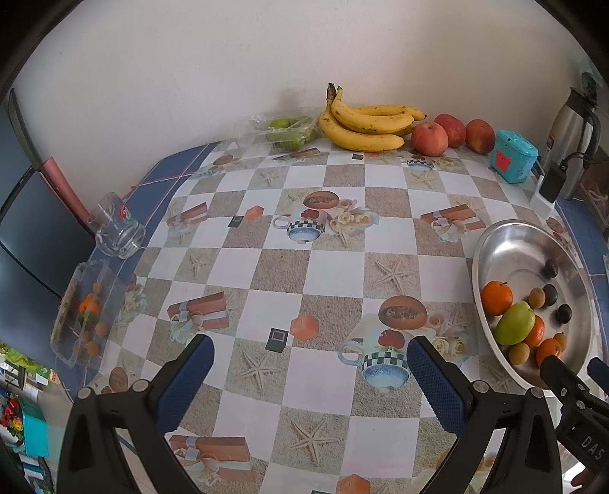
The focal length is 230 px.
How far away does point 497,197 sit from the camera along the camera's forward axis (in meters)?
0.292

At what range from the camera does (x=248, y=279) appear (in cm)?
28.6

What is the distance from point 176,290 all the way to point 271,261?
0.148 m

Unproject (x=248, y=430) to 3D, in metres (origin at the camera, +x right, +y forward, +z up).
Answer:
(-0.060, 0.186, -0.163)

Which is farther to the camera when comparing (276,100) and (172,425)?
(276,100)

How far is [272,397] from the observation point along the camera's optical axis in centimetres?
20.4

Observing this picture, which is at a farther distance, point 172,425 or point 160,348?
point 160,348

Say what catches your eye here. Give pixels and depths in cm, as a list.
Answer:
- counter (311, 266): 28.2 cm

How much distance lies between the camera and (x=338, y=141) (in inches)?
15.71

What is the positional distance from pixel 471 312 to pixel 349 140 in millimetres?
355

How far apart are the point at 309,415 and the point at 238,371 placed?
0.287 feet

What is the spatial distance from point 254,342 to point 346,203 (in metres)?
0.230

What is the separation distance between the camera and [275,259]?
0.296 meters

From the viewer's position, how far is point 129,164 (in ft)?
2.095

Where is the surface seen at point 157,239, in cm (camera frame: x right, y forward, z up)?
(-28.1, 37.0, 5.2)

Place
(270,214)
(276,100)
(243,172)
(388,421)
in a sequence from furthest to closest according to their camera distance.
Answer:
(276,100), (243,172), (270,214), (388,421)

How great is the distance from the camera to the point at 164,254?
1.124ft

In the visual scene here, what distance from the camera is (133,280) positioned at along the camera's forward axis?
0.327 meters
